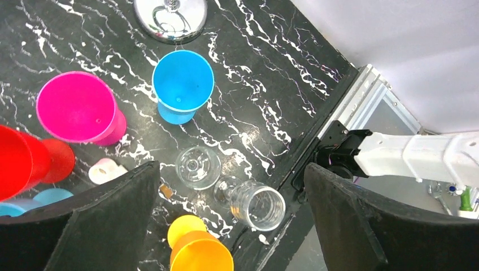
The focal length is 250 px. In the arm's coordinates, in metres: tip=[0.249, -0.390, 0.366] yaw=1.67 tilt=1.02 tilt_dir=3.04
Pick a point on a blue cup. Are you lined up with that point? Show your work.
Blue cup: at (183, 77)
Spot straight below the gripper: (178, 166)
Offset right in the image ≈ -0.006 m (as if seen from straight overhead; perspective puts the point's pixel right of the landing spot)
Offset up in the image ≈ 0.137 m
Image right, in the arm's axes = (cos(yaw), sin(yaw)) = (cos(1.67), sin(1.67)) = (-0.099, 0.995)
Image up, in the arm's axes = (-sin(yaw), cos(yaw)) = (-0.995, -0.099)
Move = offset right · image right + offset up · image up = -0.006 · (-0.099, 0.995) + 0.137 · (-0.995, -0.099) = (-0.136, -0.020) m
New position = tip + move = (0.249, -0.390) + (-0.136, -0.020) = (0.113, -0.410) m
Length of the move = √((-0.136)² + (-0.020)²) = 0.137 m
Lined up (within 0.02 m)? 0.137 ≥ 0.02, so no
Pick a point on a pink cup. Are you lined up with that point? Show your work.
Pink cup: at (80, 115)
Spot straight below the gripper: (178, 166)
Offset right in the image ≈ -0.151 m
Offset up in the image ≈ 0.073 m
Image right, in the arm's axes = (cos(yaw), sin(yaw)) = (cos(1.67), sin(1.67)) = (-0.099, 0.995)
Image up, in the arm's axes = (-sin(yaw), cos(yaw)) = (-0.995, -0.099)
Move = offset right · image right + offset up · image up = -0.151 · (-0.099, 0.995) + 0.073 · (-0.995, -0.099) = (-0.058, -0.157) m
New position = tip + move = (0.249, -0.390) + (-0.058, -0.157) = (0.191, -0.547) m
Length of the move = √((-0.058)² + (-0.157)²) = 0.167 m
Lined up (within 0.02 m)? 0.167 ≥ 0.02, so no
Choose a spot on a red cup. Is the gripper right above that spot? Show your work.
Red cup: at (35, 161)
Spot straight below the gripper: (178, 166)
Offset right in the image ≈ -0.175 m
Offset up in the image ≈ 0.005 m
Image right, in the arm's axes = (cos(yaw), sin(yaw)) = (cos(1.67), sin(1.67)) = (-0.099, 0.995)
Image up, in the arm's axes = (-sin(yaw), cos(yaw)) = (-0.995, -0.099)
Move = offset right · image right + offset up · image up = -0.175 · (-0.099, 0.995) + 0.005 · (-0.995, -0.099) = (0.012, -0.175) m
New position = tip + move = (0.249, -0.390) + (0.012, -0.175) = (0.261, -0.565) m
Length of the move = √(0.012² + (-0.175)²) = 0.175 m
Lined up (within 0.02 m)? 0.175 ≥ 0.02, so no
